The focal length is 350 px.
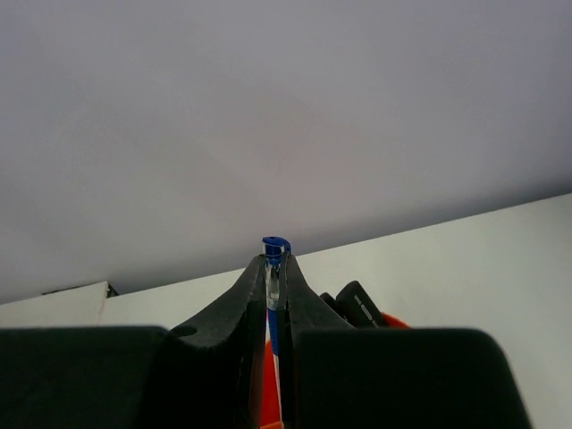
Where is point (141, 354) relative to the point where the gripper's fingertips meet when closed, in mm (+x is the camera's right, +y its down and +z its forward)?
(-8, -7, -117)

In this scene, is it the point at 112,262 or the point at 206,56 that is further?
the point at 112,262

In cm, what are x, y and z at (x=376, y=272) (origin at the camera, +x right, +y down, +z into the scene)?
(10.6, 6.6, 42.1)

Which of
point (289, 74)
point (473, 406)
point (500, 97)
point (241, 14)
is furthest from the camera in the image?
point (500, 97)

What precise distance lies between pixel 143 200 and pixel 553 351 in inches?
17.36

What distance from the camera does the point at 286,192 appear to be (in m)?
0.412

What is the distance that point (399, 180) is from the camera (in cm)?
41.8

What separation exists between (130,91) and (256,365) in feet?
1.034

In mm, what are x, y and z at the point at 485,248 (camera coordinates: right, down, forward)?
(237, 38, 419)

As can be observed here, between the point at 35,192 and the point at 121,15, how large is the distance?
0.219m

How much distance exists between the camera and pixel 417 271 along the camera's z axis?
41.2 centimetres

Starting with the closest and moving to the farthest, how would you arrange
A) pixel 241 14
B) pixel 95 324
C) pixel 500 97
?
1. pixel 241 14
2. pixel 500 97
3. pixel 95 324

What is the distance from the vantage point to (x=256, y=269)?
0.402 feet

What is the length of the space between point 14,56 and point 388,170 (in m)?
0.368

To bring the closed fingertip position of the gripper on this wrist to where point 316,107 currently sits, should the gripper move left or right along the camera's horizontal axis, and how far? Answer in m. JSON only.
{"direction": "right", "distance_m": 0.034}

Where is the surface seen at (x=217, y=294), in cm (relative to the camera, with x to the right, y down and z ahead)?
(-8.7, 9.6, 43.8)

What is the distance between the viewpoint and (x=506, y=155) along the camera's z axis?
409 mm

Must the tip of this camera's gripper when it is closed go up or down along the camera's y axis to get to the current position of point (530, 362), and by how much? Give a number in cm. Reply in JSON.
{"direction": "down", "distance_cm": 11.4}

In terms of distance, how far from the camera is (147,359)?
0.105 feet

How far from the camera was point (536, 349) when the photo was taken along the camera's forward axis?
0.328 meters

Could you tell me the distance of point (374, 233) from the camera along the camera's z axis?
1.550 feet

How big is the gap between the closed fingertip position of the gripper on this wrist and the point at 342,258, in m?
0.306

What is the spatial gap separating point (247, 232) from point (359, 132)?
0.185 metres

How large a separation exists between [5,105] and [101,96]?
0.278 ft

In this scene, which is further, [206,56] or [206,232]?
[206,232]

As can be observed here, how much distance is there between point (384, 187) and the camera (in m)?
0.422

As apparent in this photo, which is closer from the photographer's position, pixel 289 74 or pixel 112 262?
pixel 289 74
